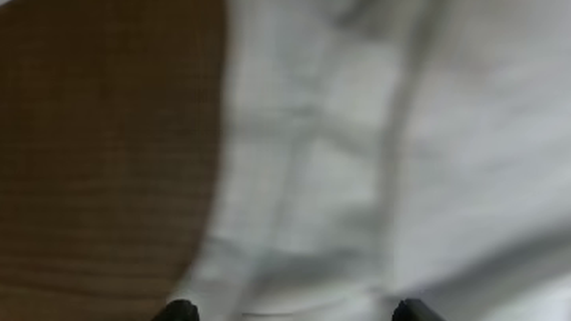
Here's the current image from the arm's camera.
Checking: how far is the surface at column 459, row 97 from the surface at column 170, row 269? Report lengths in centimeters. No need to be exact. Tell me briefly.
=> About 13 centimetres, straight-line.
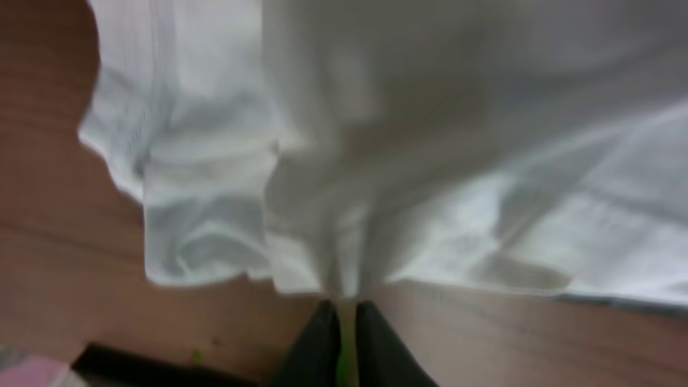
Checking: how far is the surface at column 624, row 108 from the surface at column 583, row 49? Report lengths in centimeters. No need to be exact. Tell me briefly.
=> About 2 centimetres, straight-line.
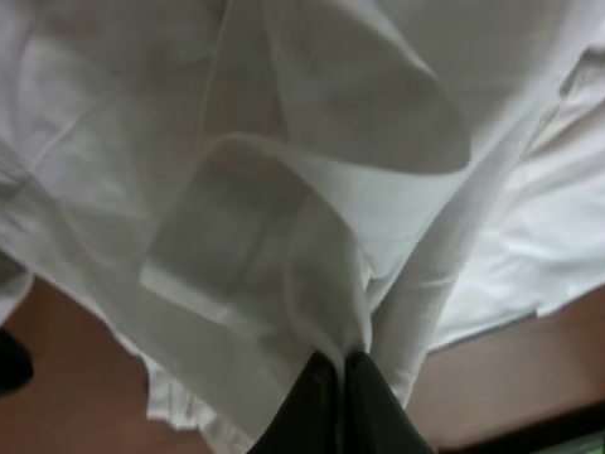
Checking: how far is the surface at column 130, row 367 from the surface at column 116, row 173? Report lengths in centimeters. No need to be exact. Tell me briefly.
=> About 12 centimetres, straight-line.
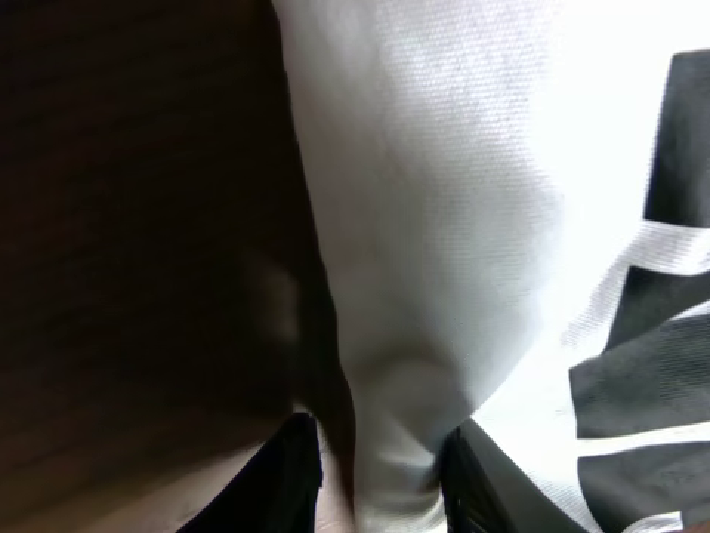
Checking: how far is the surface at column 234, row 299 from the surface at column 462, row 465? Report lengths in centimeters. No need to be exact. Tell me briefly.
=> About 5 centimetres, straight-line.
